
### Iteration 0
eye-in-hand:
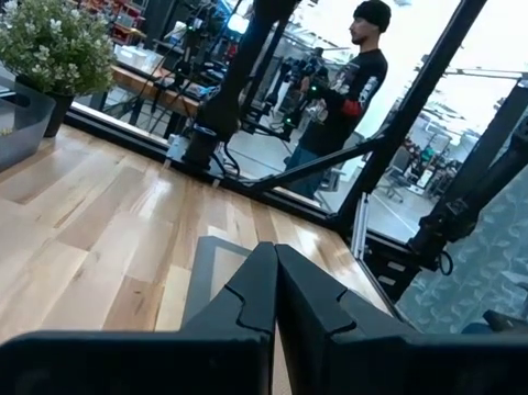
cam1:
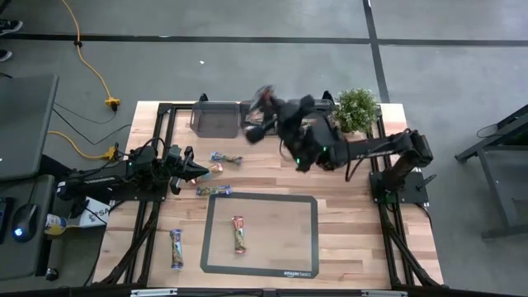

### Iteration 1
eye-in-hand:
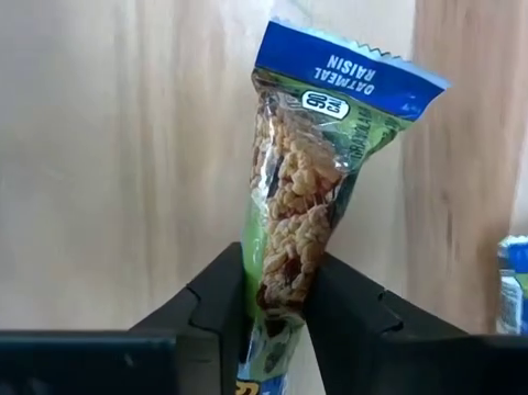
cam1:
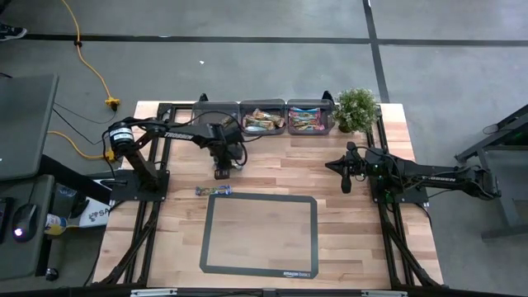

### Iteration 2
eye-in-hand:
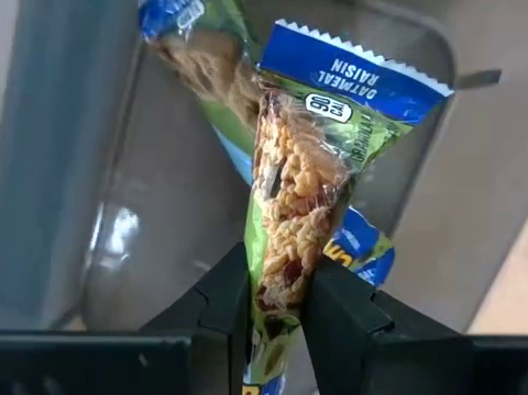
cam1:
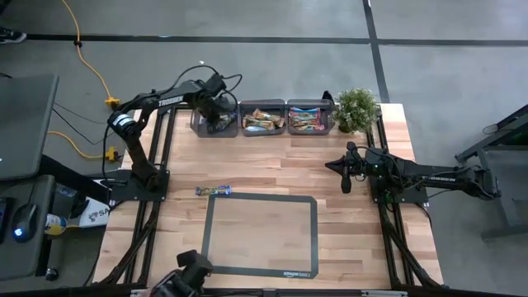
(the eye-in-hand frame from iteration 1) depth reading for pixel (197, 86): 4.5 inches.
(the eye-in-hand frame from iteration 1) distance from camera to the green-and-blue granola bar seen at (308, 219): 3.2 inches.
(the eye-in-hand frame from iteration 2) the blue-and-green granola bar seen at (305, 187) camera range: 3.1 inches.
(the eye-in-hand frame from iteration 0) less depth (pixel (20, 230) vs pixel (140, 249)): Pixel (20, 230).
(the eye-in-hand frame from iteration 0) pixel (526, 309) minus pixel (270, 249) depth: 73.1 inches.
